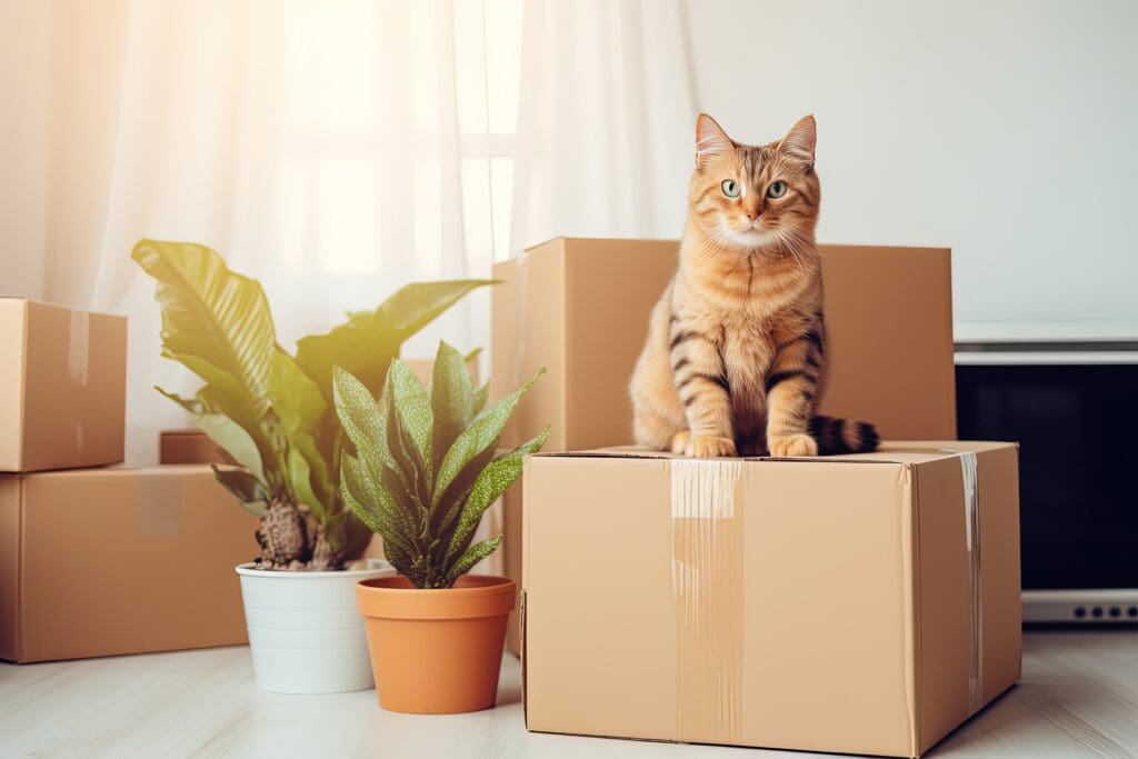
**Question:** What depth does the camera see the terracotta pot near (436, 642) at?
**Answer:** 70.7 in

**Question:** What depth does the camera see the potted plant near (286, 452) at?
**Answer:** 79.0 in

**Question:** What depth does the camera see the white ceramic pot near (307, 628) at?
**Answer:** 76.1 in

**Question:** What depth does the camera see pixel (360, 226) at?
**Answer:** 102.0 in

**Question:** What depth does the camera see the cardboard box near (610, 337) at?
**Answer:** 78.2 in

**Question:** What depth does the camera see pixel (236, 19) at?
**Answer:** 101.0 in

